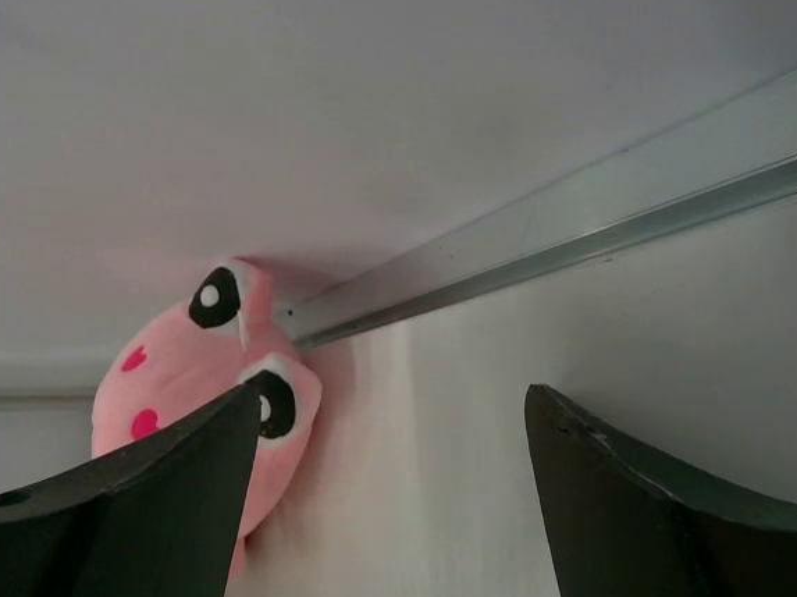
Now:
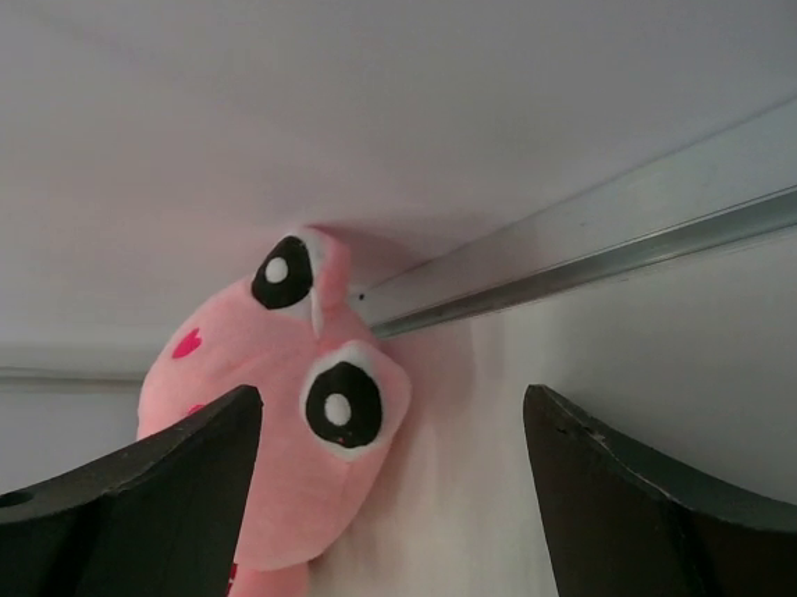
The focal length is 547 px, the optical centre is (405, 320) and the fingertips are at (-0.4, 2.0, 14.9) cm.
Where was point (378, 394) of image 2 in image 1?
[292, 395]
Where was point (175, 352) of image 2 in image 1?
[124, 366]
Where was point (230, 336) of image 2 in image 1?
[171, 351]
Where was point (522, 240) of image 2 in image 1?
[411, 267]
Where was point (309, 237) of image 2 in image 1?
[236, 267]
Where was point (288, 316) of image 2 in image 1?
[220, 333]
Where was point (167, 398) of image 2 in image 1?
[118, 406]
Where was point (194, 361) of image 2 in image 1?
[140, 373]
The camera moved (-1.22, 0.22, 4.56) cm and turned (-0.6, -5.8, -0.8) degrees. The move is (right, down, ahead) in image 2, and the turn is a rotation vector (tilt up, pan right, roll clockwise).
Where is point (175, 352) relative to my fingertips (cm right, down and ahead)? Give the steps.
In image 1: (124, 366)
Lens distortion: small, but the parallax is too slight for a reliable depth
Depth ≈ 19.6 cm
Right of the camera = (x − centre x) × depth / focal length = (175 − 405) × 19.6 / 547 = -8.2 cm
Down from the camera = (y − centre y) × depth / focal length = (352 − 320) × 19.6 / 547 = 1.1 cm
Offset = (right, down, depth) − fingertips = (-8.2, 1.1, 19.6) − (-0.4, 2.0, 14.9) = (-7.8, -0.9, 4.7) cm
Between the fingers? no
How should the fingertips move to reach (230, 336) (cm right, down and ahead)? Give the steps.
In image 1: (171, 351)
Lens distortion: small
Without the rotation = (171, 351) rotated by (0.6, 5.8, 0.8) degrees = (234, 341)
Disparity in y = 341 − 336 = 5 px, too small to triangulate
Depth ≈ 18.9 cm
Right of the camera = (x − centre x) × depth / focal length = (230 − 405) × 18.9 / 547 = -6.0 cm
Down from the camera = (y − centre y) × depth / focal length = (336 − 320) × 18.9 / 547 = 0.6 cm
Offset = (right, down, depth) − fingertips = (-6.0, 0.6, 18.9) − (-0.4, 2.0, 14.9) = (-5.6, -1.4, 4.0) cm
Between the fingers? no
